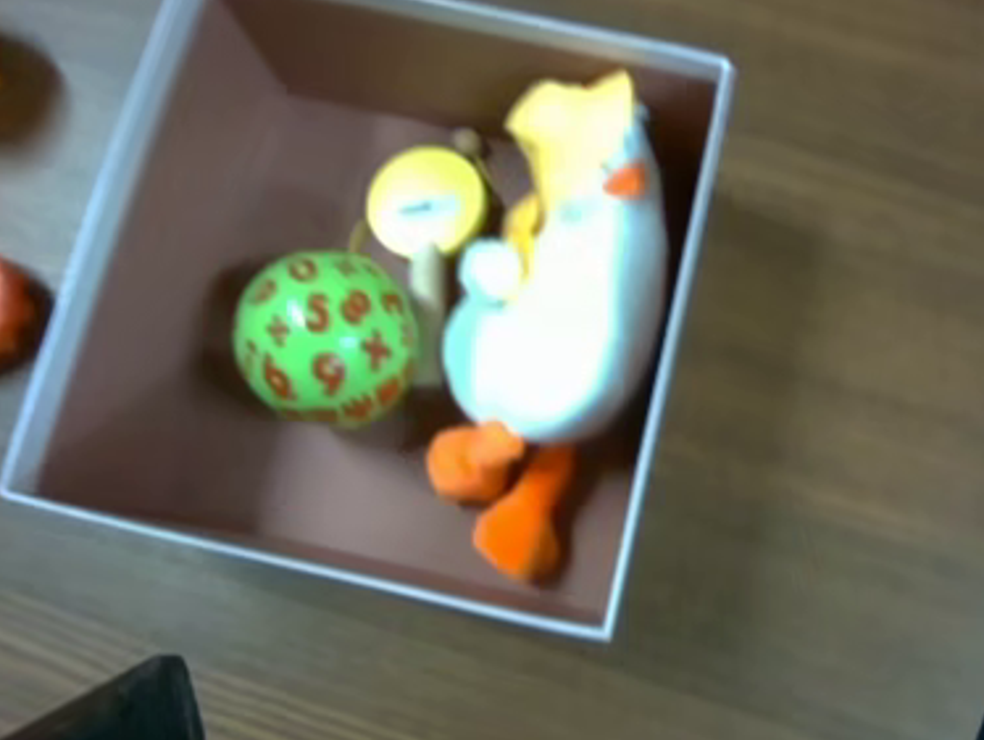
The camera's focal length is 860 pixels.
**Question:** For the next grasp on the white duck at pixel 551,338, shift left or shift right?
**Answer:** left

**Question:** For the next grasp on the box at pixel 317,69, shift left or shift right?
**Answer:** left

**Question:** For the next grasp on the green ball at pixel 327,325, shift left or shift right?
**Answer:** left

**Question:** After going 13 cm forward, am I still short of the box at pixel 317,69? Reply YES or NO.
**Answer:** YES

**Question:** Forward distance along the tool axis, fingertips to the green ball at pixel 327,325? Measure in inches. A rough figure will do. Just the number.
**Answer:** 8

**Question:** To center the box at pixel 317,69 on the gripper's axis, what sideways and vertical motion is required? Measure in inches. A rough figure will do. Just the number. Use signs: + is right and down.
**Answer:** (-5, -2)

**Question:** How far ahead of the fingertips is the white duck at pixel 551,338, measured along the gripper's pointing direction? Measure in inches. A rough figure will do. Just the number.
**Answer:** 7

